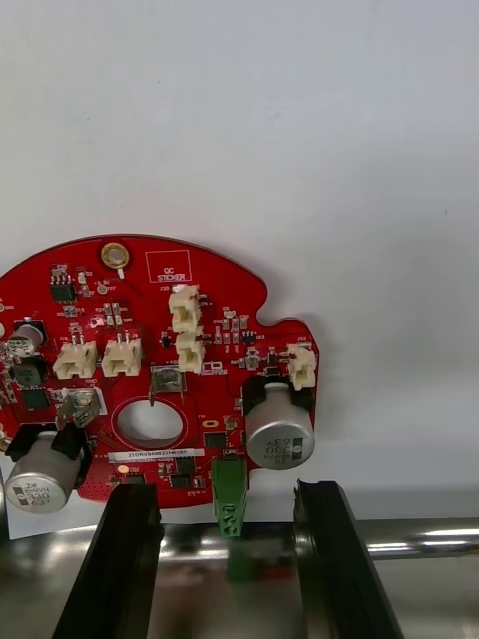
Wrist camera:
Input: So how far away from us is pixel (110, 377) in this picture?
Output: about 10.0 cm
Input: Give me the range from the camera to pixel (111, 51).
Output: about 8.6 cm
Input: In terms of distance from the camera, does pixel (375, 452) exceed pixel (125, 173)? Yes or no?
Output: yes
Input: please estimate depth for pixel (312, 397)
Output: about 9.5 cm
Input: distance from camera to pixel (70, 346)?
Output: about 9.4 cm
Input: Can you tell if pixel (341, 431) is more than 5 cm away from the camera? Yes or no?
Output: yes
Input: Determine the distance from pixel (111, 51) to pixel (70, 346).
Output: about 6.8 cm
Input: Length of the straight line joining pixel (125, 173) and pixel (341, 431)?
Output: about 9.3 cm
